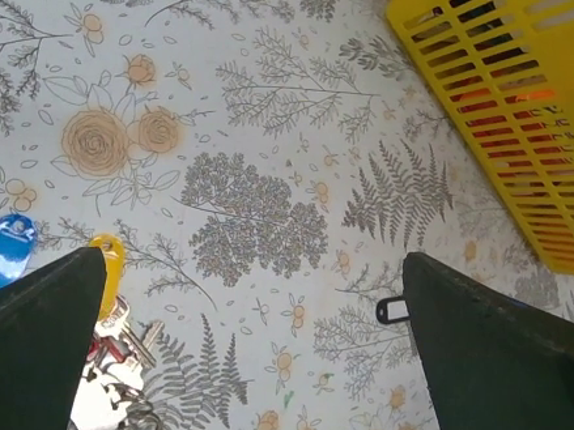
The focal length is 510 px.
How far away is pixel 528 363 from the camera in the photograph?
0.275 ft

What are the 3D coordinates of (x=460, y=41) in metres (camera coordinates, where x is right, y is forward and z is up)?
(0.144, 0.430, 0.145)

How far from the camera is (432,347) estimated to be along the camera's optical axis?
0.130 metres

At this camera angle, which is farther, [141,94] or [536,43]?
[536,43]

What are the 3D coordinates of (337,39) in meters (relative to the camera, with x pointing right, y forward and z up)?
(0.042, 0.425, 0.146)

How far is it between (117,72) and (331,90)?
181 mm

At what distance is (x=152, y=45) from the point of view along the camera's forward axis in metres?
0.316

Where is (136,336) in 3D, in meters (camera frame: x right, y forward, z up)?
(-0.089, 0.300, -0.072)

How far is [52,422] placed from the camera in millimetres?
114

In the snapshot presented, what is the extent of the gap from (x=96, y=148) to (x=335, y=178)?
0.634 ft

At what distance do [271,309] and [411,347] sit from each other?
16.3 cm

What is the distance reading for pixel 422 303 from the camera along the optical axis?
0.137 meters

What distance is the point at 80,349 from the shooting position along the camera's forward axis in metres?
0.130

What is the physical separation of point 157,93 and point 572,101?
0.326m

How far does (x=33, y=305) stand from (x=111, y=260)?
192 mm

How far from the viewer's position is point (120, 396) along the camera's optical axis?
0.292m

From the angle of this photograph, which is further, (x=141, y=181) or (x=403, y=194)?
(x=403, y=194)

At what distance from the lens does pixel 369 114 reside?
1.455ft

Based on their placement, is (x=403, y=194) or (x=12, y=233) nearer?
(x=12, y=233)

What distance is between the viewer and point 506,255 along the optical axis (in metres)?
0.576

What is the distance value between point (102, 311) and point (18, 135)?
107 millimetres

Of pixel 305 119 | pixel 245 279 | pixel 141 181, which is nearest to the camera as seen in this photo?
pixel 141 181

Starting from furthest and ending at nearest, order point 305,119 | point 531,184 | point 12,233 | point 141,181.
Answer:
point 531,184 → point 305,119 → point 141,181 → point 12,233
